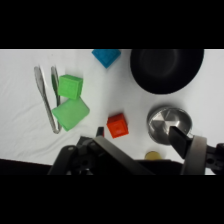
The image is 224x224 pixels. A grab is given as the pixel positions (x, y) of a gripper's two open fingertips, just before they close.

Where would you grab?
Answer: [[105, 127], [130, 120]]

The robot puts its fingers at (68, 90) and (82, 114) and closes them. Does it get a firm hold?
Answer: No

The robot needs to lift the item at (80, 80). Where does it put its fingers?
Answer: [[57, 81], [86, 87]]

